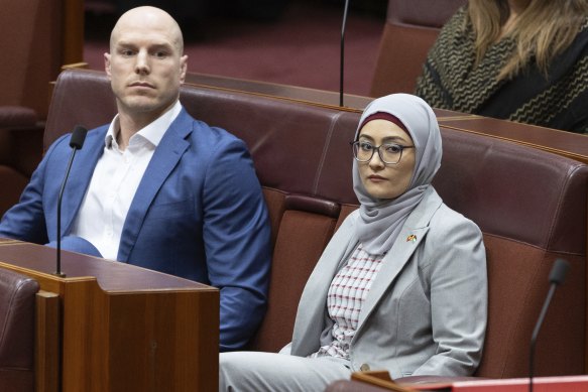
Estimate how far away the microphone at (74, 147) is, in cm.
853.6
